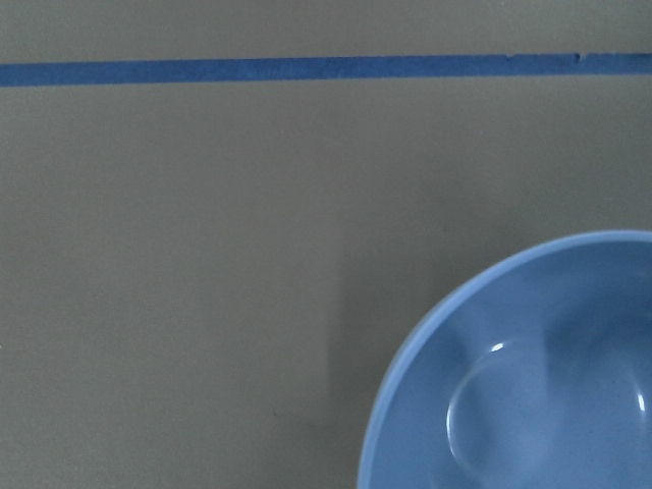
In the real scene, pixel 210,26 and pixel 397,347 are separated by 159 mm, point to point.
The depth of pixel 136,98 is 201 mm.
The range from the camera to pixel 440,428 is 184 mm.
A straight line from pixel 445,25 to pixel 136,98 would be 137 mm long.
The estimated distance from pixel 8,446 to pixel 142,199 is 117 mm.
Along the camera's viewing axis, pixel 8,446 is 196 mm out.
